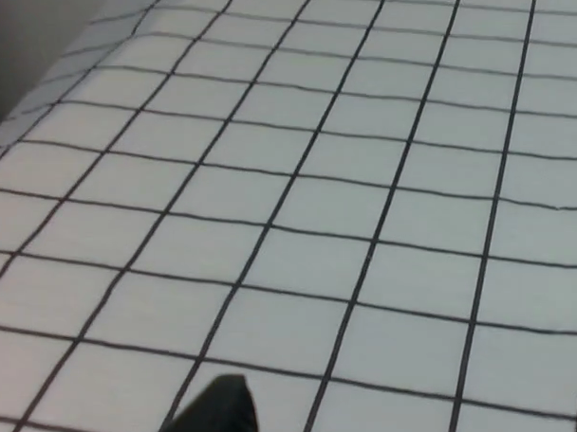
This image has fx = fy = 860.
As seen in the photo, which lies farther from the camera: the surface at <66, 82> or the surface at <2, 262>?
The surface at <66, 82>.
If you measured straight from the surface at <2, 262> to the surface at <141, 186> with a ruler, what would you get (centimetres)?
6.9 centimetres.
What's the spatial distance between the surface at <361, 329> and the surface at <66, 82> (centimetres)?
25.0 centimetres.
